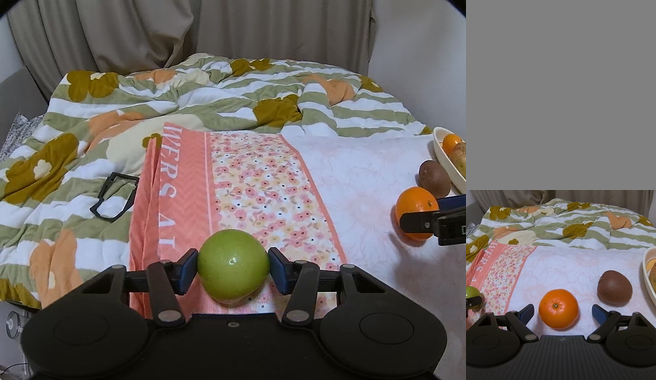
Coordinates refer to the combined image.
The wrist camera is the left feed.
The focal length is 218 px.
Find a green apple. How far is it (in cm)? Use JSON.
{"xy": [233, 272], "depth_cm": 12.6}
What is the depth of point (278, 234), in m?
0.20
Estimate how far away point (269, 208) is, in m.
0.21
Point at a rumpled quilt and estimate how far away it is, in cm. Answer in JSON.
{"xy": [181, 96], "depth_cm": 71.0}
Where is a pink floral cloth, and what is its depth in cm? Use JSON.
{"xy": [262, 187], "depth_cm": 22.8}
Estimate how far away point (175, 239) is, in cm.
19.4
